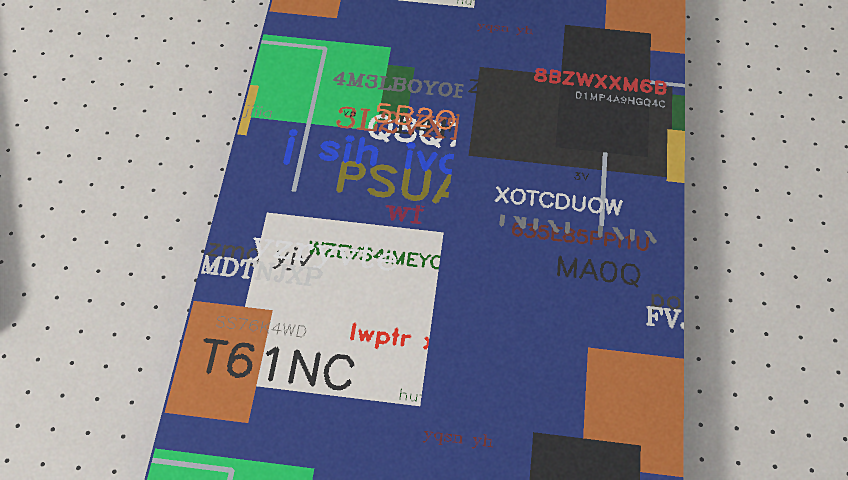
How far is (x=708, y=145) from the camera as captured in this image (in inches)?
12.79

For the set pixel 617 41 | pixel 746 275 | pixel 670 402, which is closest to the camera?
pixel 670 402

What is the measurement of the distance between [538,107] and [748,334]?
0.302ft

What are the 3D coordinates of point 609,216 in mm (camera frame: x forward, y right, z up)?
(301, 54, 7)

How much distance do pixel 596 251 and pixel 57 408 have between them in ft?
0.509

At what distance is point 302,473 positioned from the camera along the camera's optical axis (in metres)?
0.263

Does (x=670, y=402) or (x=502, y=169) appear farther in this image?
(x=502, y=169)

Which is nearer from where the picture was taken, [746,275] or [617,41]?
[746,275]

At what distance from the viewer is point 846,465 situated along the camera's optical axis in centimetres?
27.5

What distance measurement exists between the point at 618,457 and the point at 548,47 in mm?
135

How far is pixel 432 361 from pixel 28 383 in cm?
11.1

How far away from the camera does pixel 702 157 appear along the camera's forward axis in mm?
323

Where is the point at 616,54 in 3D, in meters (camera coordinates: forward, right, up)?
(0.330, 0.061, 0.059)

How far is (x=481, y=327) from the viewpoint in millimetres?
283

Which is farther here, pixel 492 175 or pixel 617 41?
pixel 617 41

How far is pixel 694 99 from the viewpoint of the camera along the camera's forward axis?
33.4 centimetres

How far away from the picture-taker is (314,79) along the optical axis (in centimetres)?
32.4

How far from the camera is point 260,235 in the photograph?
297 mm

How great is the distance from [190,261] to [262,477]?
0.073 metres

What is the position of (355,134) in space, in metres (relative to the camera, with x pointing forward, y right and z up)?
(0.314, -0.021, 0.032)

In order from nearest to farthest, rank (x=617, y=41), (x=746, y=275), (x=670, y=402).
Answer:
1. (x=670, y=402)
2. (x=746, y=275)
3. (x=617, y=41)

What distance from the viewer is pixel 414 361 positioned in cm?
27.8

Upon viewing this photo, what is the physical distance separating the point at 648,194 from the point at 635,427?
0.072 meters
